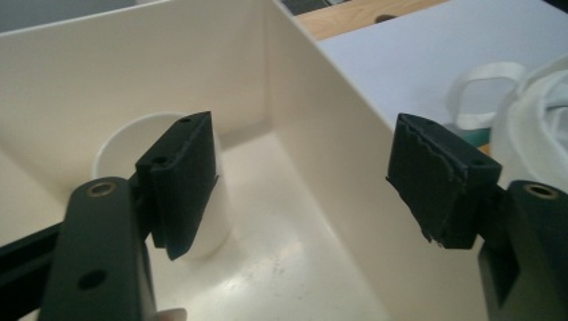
<question>Say the depth of the cream plastic bin seen at (335, 126). Measure in centimetres. Answer in a sentence.</question>
<answer>The cream plastic bin seen at (335, 126) sits about 19.7 centimeters away.</answer>
<question>Report the depth value at point (387, 141). Measure in centimetres. Answer in a sentence.</question>
<answer>It's about 15.5 centimeters away.</answer>
<question>Estimate the real-world distance between the upright white paper cup seen at (134, 143) and the cream plastic bin seen at (335, 126). Measure in centimetres. Tell me briefly.</question>
<answer>13.3 centimeters</answer>
